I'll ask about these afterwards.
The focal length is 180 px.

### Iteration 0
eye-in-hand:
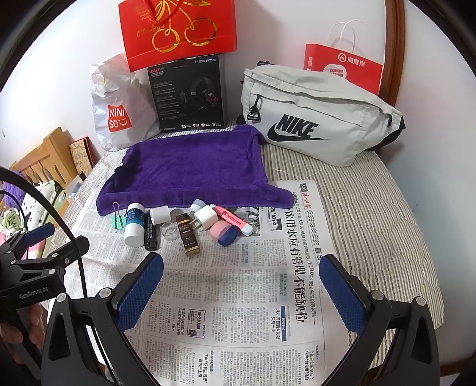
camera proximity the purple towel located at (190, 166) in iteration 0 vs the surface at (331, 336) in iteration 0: surface at (331, 336) in iteration 0
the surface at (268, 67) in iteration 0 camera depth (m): 0.36

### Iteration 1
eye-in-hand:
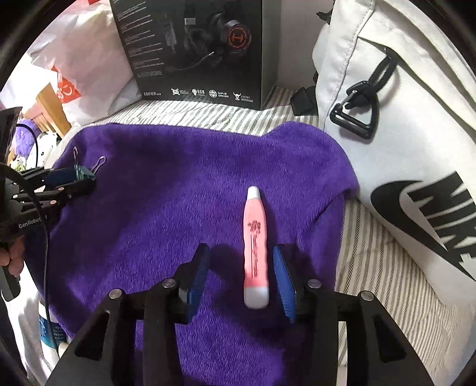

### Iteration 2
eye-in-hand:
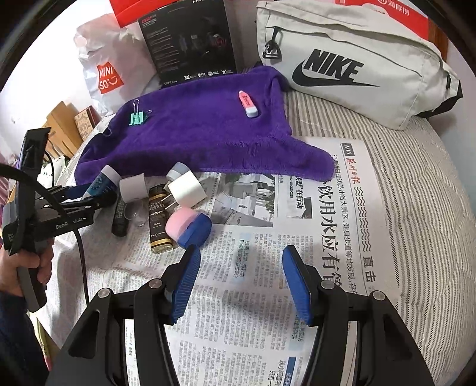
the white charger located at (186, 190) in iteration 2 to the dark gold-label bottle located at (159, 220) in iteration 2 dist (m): 0.04
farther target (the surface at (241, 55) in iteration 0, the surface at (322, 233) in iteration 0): surface at (241, 55) in iteration 0
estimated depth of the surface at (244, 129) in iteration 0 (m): 0.44
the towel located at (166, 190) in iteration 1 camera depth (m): 0.16
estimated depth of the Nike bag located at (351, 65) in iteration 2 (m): 0.18
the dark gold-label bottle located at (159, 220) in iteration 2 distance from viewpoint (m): 0.17
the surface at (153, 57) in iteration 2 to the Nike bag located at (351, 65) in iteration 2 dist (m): 0.44
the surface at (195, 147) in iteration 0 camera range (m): 0.45
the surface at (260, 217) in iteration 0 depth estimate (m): 0.31
